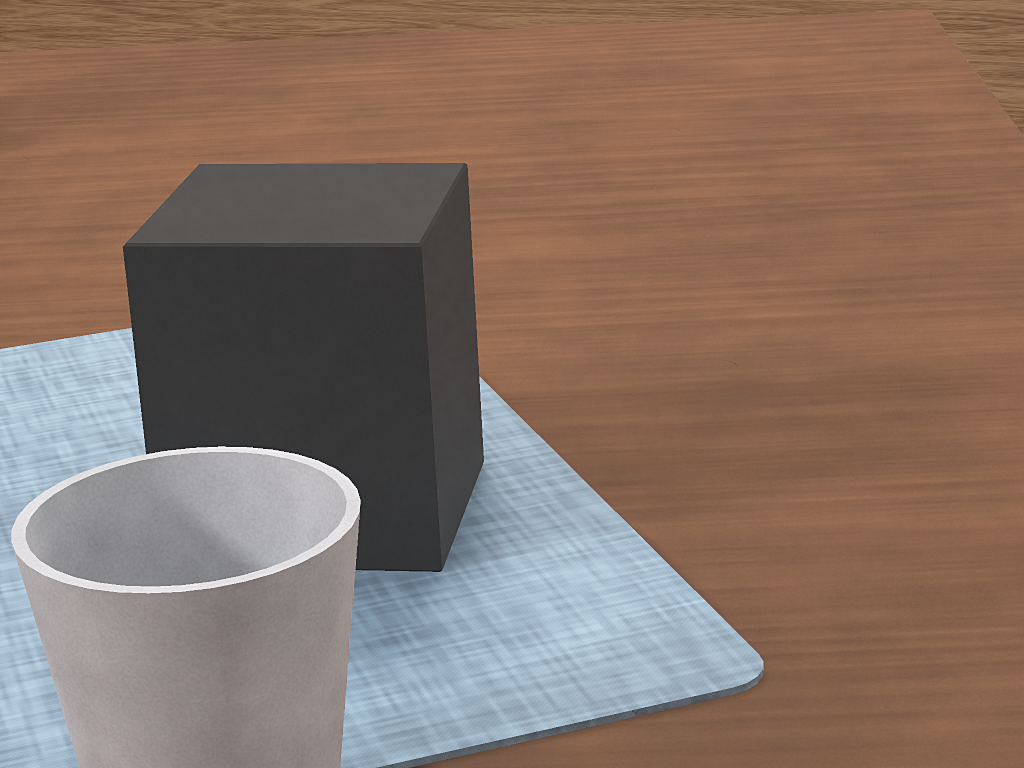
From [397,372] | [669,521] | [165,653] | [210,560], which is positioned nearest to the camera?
[165,653]

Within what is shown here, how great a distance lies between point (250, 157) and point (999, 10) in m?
2.366

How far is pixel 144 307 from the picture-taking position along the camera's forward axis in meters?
0.643

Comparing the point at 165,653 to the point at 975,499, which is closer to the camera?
the point at 165,653

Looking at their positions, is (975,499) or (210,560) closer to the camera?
(210,560)

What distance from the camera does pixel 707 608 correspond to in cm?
63.3

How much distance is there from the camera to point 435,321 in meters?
0.646

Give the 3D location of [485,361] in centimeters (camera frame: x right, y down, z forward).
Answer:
(-0.9, -0.8, 81.8)

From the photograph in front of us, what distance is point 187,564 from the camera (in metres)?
0.548

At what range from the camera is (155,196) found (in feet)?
3.354

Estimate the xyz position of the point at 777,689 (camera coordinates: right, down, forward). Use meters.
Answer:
(0.067, 0.077, 0.594)

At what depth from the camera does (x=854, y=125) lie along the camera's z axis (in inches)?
42.33

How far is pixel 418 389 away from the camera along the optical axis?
64.1cm

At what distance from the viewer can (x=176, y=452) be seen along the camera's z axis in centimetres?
54.4

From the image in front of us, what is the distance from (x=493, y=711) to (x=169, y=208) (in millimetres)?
178

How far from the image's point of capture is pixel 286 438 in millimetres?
652

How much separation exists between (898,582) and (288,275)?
0.609 feet

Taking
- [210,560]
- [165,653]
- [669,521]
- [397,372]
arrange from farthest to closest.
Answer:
1. [669,521]
2. [397,372]
3. [210,560]
4. [165,653]

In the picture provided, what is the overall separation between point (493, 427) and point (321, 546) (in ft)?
0.876

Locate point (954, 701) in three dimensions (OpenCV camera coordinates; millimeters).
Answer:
(109, 78, 585)

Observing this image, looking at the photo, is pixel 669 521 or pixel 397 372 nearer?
pixel 397 372

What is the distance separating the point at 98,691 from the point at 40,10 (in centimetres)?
333.7

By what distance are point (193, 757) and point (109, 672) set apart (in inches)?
1.02
